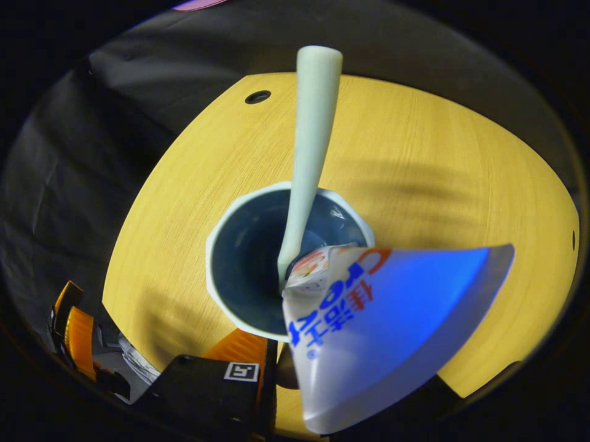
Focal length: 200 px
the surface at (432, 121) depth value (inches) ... 8
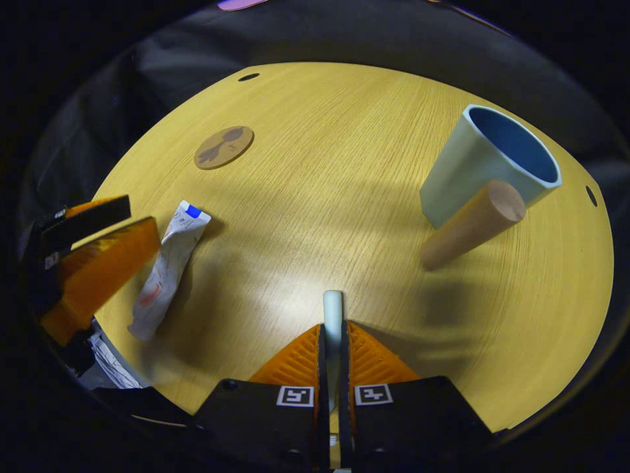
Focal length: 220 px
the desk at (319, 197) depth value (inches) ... 7
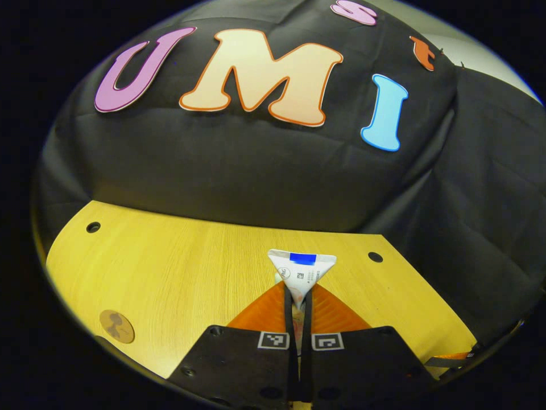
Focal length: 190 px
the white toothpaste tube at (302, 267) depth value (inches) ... 5
